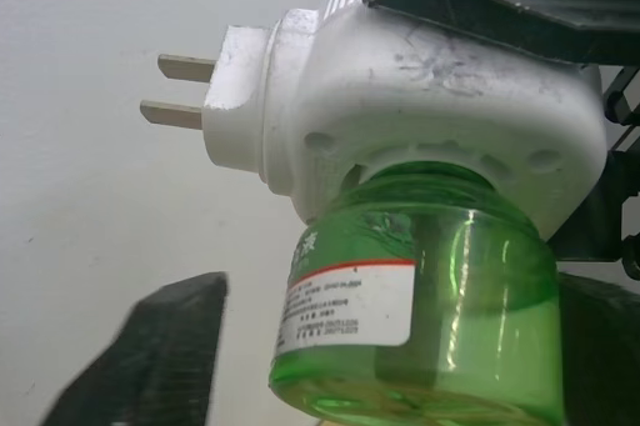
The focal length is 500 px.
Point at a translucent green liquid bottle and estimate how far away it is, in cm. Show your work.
Location: (420, 330)
Edges: (289, 282), (557, 315)
Apparent span = sqrt((557 - 289)^2 + (315 - 282)^2) = 270 px
Physical span ≈ 4.0 cm
Distance = focal length * physical span / apparent span = 500 * 4.0 / 270 = 7.4 cm
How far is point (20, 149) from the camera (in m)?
0.189
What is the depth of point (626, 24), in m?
0.063
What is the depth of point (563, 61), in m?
0.070
